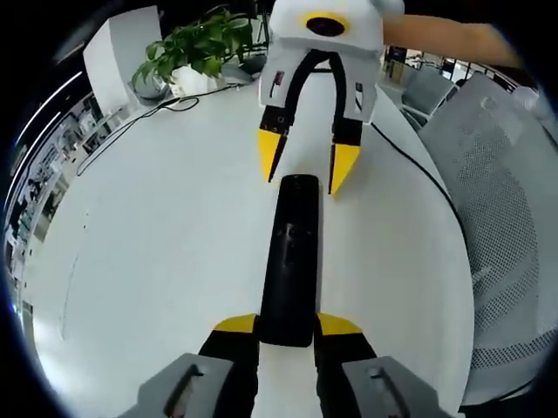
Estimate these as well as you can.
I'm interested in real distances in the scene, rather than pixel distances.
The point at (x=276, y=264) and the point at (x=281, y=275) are 0.9 cm apart.
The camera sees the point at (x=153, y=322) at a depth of 11.8 cm.
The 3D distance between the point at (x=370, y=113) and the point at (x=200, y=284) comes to 20.6 cm.
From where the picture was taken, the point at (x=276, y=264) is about 12.7 cm away.
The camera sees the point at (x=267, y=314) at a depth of 10.9 cm.
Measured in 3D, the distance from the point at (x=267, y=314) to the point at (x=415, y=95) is 152.8 cm.
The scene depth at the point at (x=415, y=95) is 84.8 cm.
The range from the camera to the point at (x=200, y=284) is 14.0 cm.
